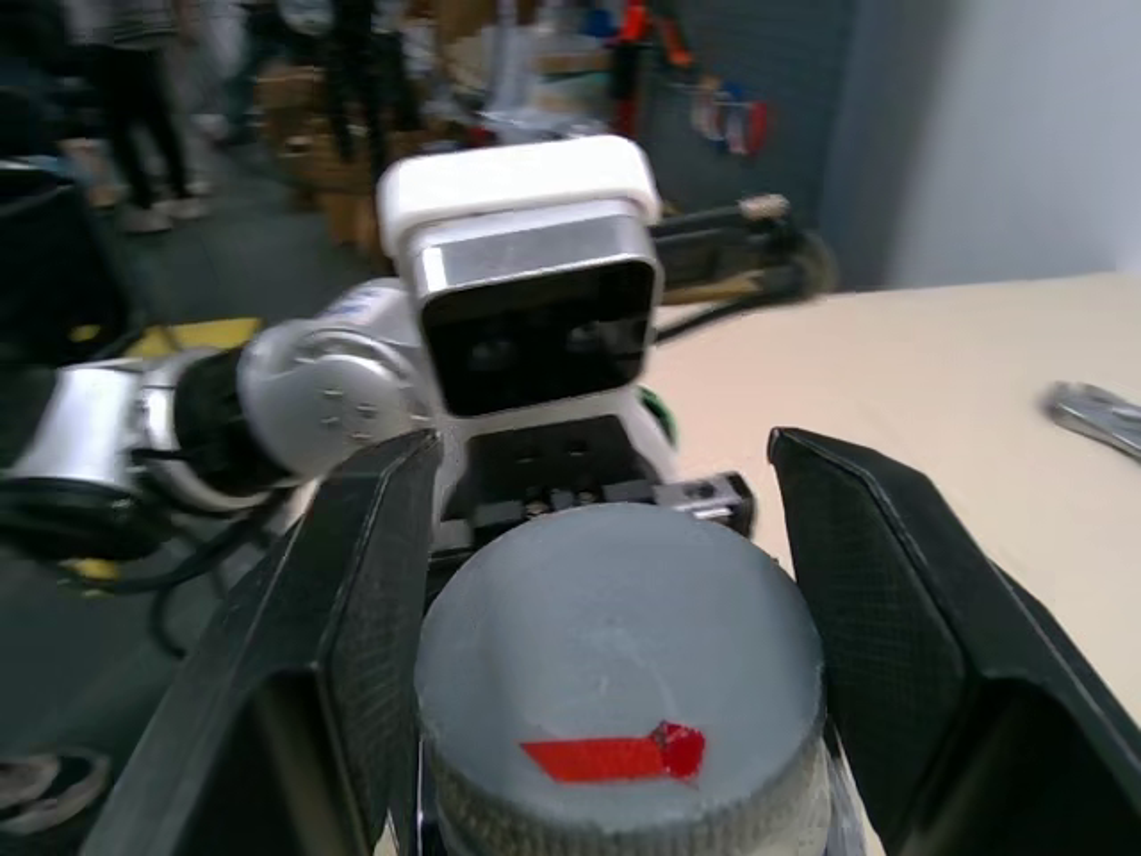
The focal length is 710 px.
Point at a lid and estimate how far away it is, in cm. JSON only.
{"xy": [623, 687], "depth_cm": 7.7}
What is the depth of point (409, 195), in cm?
11.8
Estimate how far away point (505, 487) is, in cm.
14.9
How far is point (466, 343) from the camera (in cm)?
12.3
